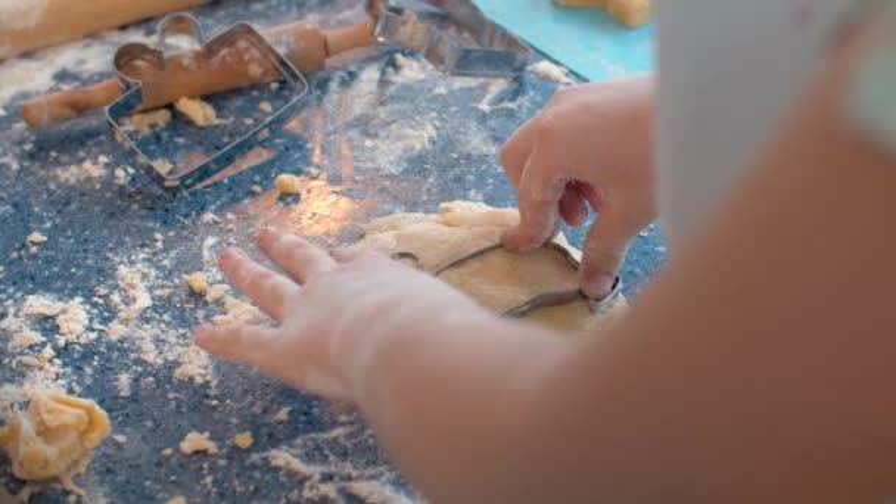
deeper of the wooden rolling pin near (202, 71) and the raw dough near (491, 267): The wooden rolling pin
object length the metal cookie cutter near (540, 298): 97 mm
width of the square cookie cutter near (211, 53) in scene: 86 mm
